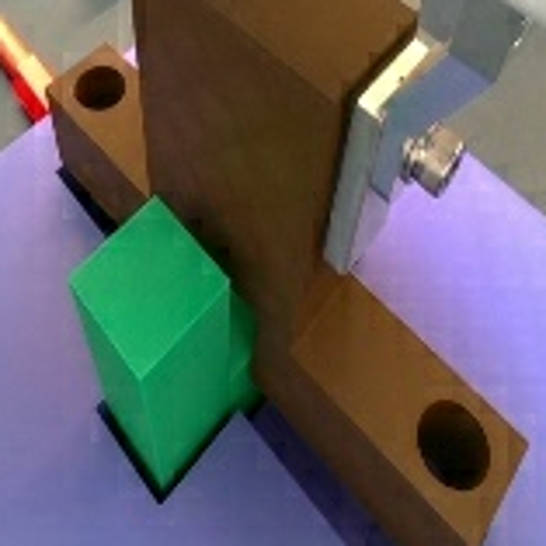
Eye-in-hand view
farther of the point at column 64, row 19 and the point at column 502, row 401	The point at column 64, row 19
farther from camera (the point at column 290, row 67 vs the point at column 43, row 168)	The point at column 43, row 168
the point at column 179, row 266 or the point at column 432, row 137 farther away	The point at column 179, row 266
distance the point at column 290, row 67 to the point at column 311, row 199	1 in
